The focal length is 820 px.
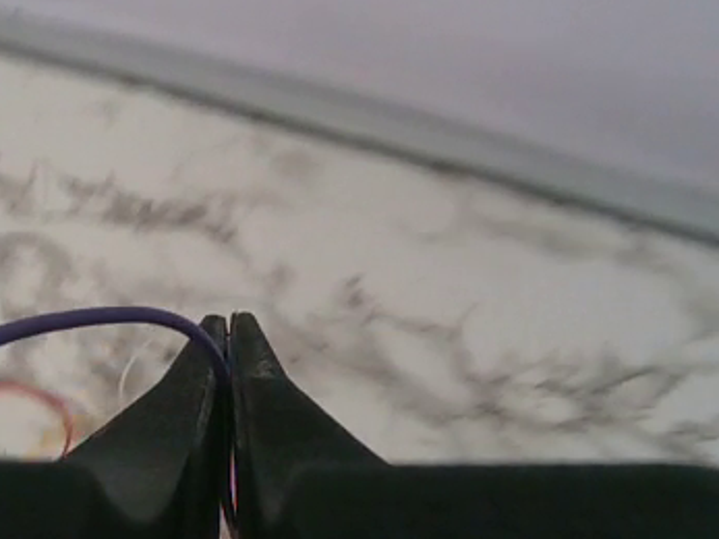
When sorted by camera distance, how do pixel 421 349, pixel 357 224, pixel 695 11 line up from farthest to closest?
pixel 357 224
pixel 421 349
pixel 695 11

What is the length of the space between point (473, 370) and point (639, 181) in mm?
136

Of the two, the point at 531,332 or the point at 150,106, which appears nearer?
the point at 531,332

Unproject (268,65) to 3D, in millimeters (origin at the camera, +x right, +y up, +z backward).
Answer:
(-51, 114, -449)

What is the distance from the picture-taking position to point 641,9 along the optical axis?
13.62 inches

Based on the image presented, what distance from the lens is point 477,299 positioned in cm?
38.7

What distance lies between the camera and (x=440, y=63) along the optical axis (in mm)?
415

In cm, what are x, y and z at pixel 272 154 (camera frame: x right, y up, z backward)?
(-4.5, 6.0, -41.8)

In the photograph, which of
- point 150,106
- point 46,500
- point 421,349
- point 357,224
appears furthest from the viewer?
point 150,106

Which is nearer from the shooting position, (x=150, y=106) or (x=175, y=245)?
(x=175, y=245)

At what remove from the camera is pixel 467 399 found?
36.7 centimetres

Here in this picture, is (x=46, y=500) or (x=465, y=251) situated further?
(x=465, y=251)

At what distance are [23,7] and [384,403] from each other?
12.76 inches

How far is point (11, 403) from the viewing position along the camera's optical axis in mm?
360

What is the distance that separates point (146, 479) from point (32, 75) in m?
0.42

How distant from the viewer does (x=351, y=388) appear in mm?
368

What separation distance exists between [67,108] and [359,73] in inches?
6.36

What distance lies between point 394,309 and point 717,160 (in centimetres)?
17.2

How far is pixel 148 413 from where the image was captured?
94 mm

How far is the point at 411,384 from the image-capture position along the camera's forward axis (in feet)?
1.21

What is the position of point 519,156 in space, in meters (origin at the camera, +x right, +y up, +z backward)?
(0.080, 0.058, -0.431)

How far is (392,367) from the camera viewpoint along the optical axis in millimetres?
372

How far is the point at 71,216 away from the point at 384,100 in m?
0.18
